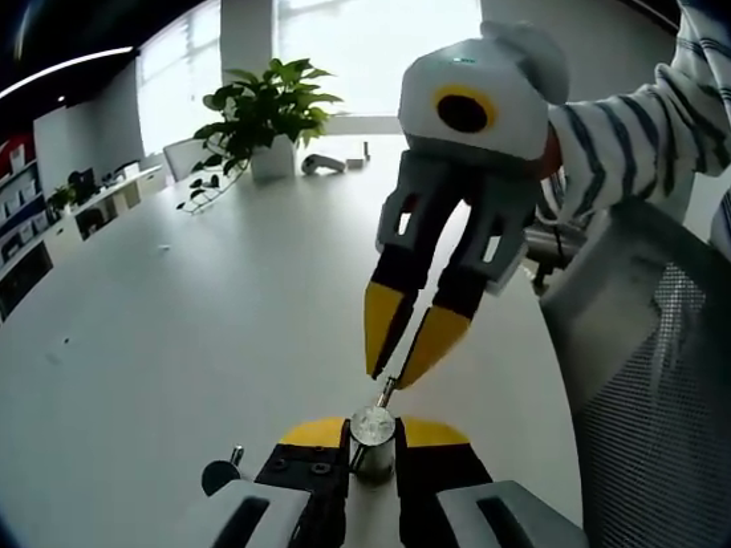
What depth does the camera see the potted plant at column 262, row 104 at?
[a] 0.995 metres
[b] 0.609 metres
b
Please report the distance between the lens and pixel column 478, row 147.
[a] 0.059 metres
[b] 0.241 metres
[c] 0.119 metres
c
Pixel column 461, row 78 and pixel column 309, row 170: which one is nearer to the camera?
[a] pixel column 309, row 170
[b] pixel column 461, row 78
b
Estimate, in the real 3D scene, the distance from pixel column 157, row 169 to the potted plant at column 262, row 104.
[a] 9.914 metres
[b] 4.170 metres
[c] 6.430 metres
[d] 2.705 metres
d
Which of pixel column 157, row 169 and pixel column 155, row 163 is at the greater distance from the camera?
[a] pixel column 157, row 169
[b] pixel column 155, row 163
b
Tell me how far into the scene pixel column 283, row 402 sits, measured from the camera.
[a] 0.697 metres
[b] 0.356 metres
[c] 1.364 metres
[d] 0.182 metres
d
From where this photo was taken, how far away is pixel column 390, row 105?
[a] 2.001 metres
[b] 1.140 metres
a
